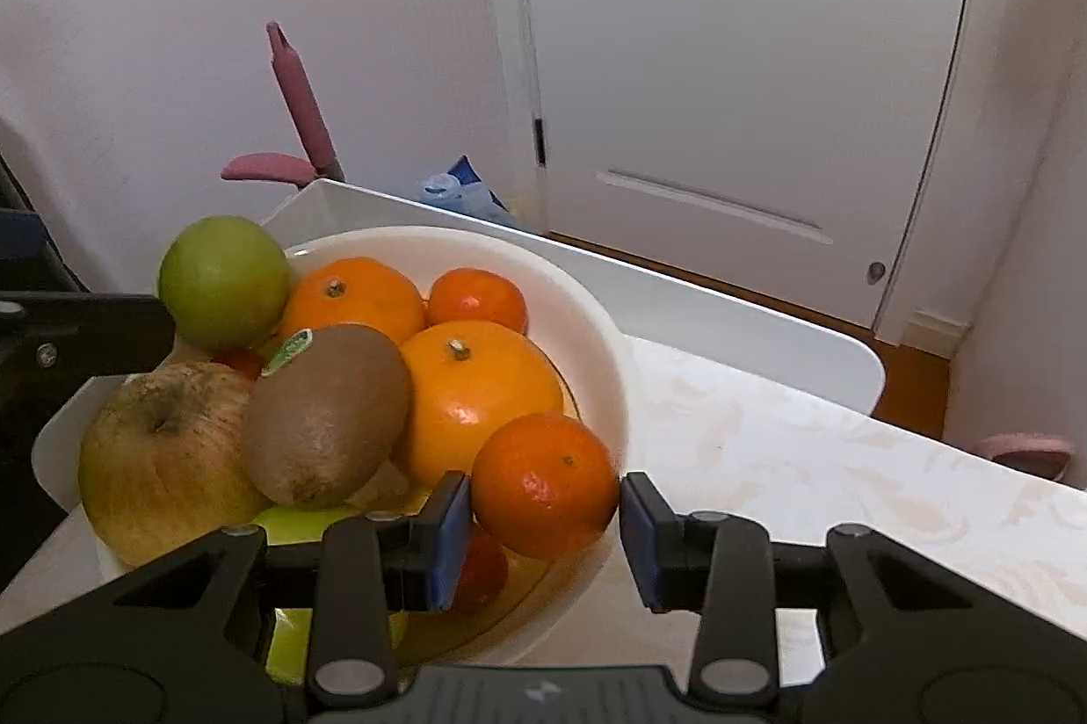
Query: When the bowl at [602, 337] is moved over to the mandarin, does it end up farther from the camera or closer to it?
(A) closer (B) farther
Result: A
Query: Given a 49 mm finger opening, is the mandarin narrow enough?
(A) Yes (B) No
Result: A
Query: Is the bowl at [602, 337] located up or down from the mandarin, as seen in the picture?
(A) up (B) down
Result: A
